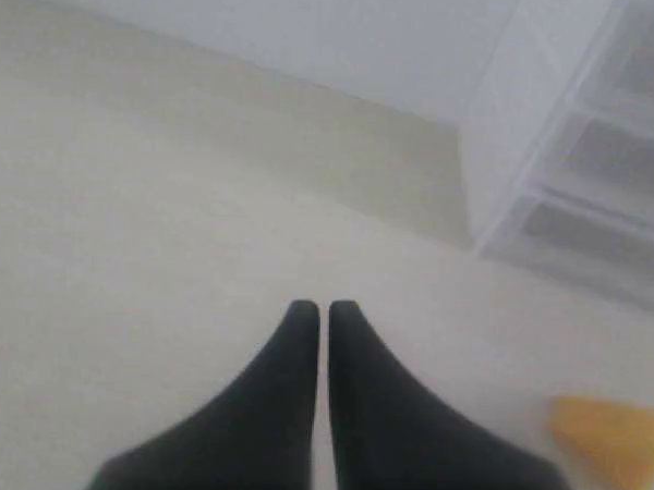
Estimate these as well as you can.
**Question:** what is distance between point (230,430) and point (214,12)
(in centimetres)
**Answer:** 47.9 centimetres

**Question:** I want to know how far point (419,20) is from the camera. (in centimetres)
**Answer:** 44.0 centimetres

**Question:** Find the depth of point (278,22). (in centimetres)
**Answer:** 46.8 centimetres

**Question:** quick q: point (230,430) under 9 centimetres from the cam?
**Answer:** Yes

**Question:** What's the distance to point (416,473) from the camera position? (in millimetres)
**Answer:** 55 millimetres

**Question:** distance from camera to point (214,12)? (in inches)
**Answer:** 18.7 inches

